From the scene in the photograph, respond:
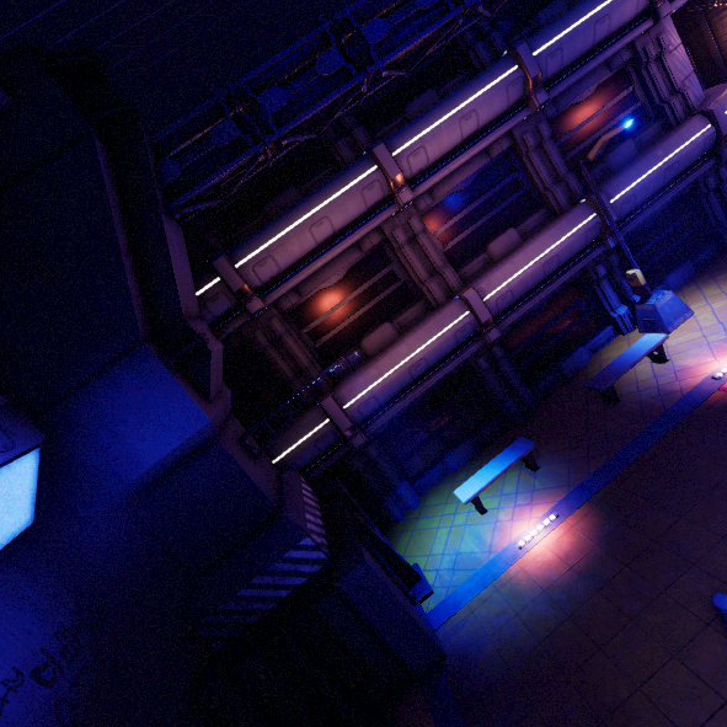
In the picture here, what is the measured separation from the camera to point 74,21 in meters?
5.96

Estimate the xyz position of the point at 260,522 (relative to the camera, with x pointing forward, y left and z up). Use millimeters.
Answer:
(7757, 2052, -3140)

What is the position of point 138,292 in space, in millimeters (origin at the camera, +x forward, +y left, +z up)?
(6810, 3952, 1249)

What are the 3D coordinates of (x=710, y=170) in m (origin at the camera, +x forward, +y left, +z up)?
(13.49, -11.67, 6.51)

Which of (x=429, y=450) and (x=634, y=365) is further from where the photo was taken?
(x=429, y=450)

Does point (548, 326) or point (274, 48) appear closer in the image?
point (274, 48)

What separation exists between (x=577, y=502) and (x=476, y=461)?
3.78 meters

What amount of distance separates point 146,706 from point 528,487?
9016mm

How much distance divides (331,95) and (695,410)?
1055 cm

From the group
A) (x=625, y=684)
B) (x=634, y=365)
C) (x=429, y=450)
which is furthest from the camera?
(x=429, y=450)

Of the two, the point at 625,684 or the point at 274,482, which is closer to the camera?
the point at 625,684

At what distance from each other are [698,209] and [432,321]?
10.9 metres

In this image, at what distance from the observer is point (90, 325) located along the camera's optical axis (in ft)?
20.9

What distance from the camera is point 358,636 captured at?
7.62 meters

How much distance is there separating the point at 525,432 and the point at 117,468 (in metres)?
10.9

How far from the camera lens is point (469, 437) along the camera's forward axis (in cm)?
1315

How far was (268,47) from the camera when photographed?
965cm

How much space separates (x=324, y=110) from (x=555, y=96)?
830 centimetres

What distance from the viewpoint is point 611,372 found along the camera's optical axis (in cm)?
1103

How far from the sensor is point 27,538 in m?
6.17

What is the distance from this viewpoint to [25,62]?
229 inches

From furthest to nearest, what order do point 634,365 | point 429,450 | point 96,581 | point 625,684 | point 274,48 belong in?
point 429,450 > point 634,365 > point 274,48 > point 96,581 > point 625,684

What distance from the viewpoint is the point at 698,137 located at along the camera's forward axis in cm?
1233
